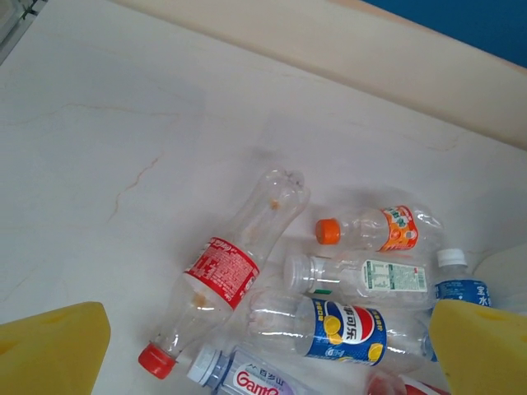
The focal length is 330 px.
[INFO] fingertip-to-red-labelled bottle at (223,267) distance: 21 cm
